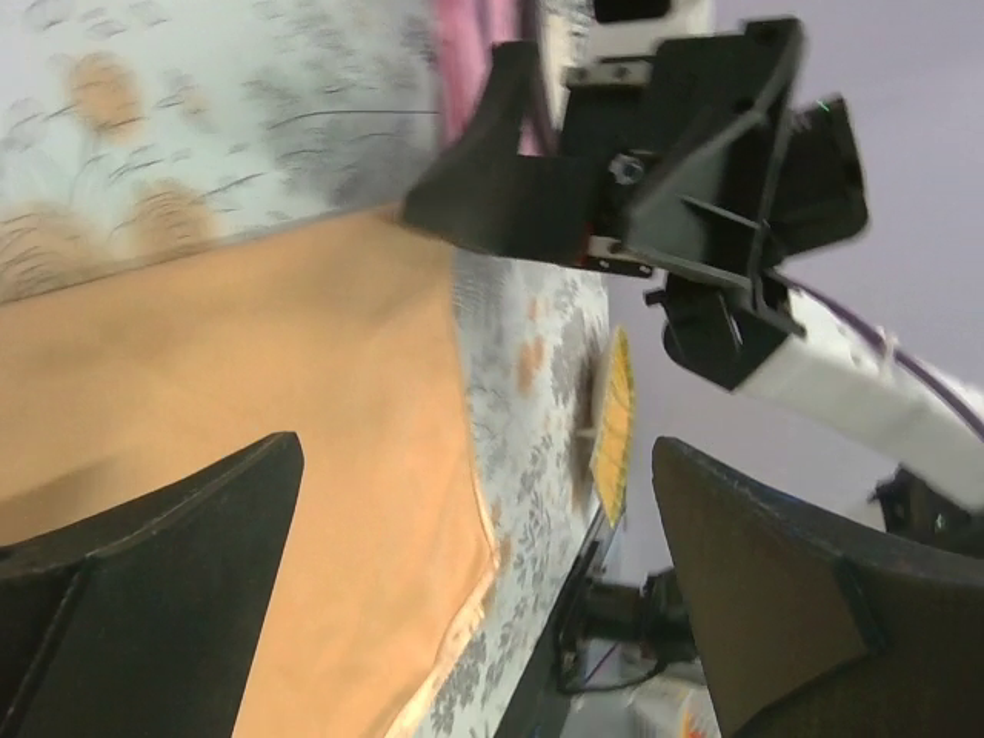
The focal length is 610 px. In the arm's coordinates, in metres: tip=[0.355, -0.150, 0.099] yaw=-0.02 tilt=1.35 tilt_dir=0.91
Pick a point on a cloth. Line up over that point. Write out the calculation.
Cloth: at (312, 329)
Where the gripper would land: (201, 435)
Offset right in the image ≈ 0.052 m
Offset up in the image ≈ 0.036 m
Image right, in the arm's axes = (cos(yaw), sin(yaw)) = (cos(-0.02), sin(-0.02)) = (1.000, -0.020)
Image up, in the arm's axes = (-sin(yaw), cos(yaw)) = (0.020, 1.000)
Move = offset right × image right + offset up × image up = 0.052 × (1.000, -0.020) + 0.036 × (0.020, 1.000) = (0.053, 0.035) m
New position = tip + move = (0.355, -0.150) + (0.053, 0.035) = (0.408, -0.115) m
Distance to move = √(0.053² + 0.035²) = 0.064 m
Lined up to begin with (within 0.02 m)? 0.064 ≥ 0.02, so no
